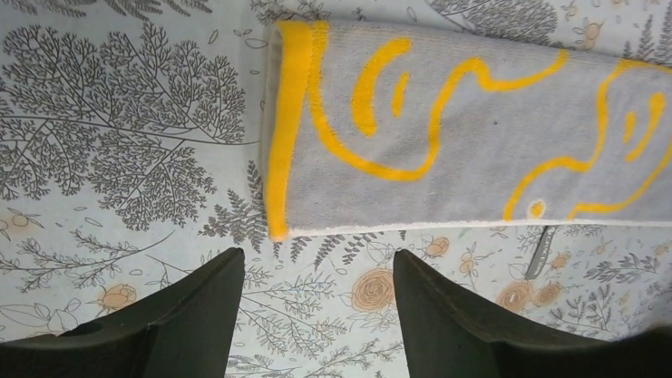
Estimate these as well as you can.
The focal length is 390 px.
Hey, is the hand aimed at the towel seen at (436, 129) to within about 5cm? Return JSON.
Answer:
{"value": false}
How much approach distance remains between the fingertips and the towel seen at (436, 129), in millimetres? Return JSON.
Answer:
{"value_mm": 109}
